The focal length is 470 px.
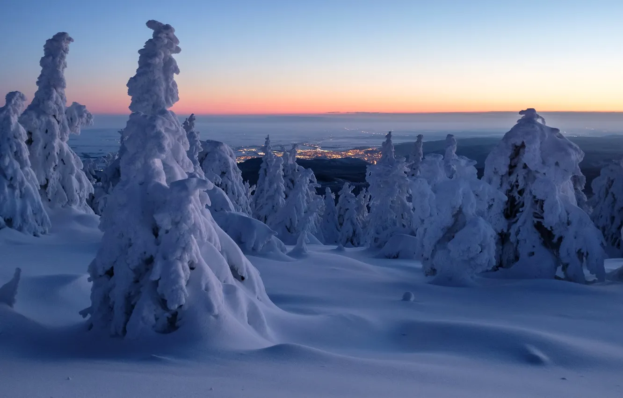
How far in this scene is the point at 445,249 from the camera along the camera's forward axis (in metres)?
17.6

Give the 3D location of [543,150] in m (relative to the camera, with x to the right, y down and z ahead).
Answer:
(8.94, -1.87, 18.06)

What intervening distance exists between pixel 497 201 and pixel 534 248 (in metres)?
2.32

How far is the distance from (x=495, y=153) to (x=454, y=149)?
10.1ft

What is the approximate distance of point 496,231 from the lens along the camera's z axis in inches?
763

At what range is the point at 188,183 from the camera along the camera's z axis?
815 cm

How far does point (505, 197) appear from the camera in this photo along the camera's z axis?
18.3 m

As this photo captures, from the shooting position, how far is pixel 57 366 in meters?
6.47

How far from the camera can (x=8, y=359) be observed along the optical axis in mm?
6785

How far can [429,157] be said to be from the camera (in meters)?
19.6

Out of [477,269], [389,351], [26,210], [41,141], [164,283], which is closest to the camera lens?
[164,283]

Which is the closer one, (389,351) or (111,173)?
(389,351)

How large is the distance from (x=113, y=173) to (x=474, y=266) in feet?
53.6

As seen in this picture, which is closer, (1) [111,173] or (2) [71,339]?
(2) [71,339]

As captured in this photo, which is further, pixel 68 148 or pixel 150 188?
pixel 68 148

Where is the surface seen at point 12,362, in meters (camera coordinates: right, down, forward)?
(-4.26, 2.32, 6.68)

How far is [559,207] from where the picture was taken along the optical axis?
17531 mm

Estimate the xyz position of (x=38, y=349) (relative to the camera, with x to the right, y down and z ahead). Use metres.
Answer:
(-4.43, 2.44, 7.59)

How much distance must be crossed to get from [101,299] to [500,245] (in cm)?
1603

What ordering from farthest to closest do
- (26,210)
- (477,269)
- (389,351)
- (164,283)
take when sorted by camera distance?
(26,210)
(477,269)
(389,351)
(164,283)

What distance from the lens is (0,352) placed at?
7.09 metres

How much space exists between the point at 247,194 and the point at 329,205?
29.4ft

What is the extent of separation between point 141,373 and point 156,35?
11.1 meters
